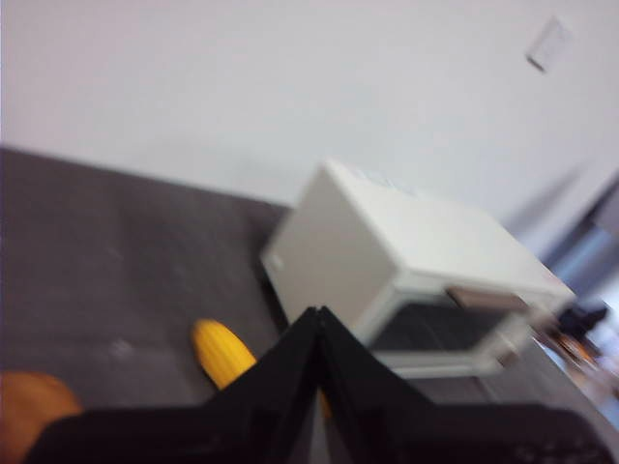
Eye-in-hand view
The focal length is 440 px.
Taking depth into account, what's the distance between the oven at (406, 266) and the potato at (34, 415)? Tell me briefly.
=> Estimated: 0.317 m.
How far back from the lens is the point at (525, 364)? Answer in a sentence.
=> It's about 0.839 m away.
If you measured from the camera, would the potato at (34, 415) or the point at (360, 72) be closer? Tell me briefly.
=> The potato at (34, 415), I think.
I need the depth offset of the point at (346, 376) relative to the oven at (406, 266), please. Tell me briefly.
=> -0.329 m.
